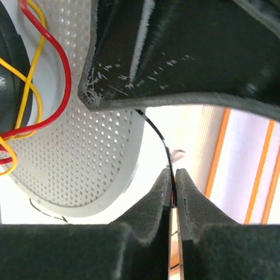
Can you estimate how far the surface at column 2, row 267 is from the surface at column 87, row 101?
0.10 m

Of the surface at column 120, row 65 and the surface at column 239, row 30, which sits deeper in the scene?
the surface at column 120, row 65

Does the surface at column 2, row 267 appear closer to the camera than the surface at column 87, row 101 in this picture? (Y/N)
Y

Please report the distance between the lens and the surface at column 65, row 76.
0.15 m

